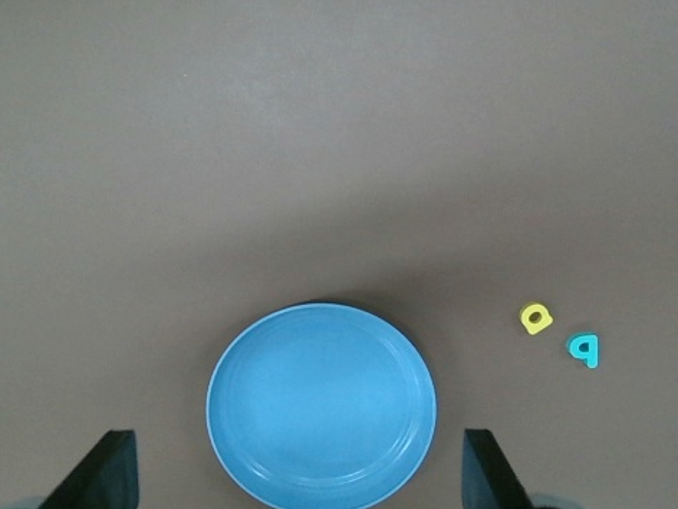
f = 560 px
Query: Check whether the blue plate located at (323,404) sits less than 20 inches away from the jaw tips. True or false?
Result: true
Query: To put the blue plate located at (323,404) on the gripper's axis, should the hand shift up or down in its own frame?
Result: down
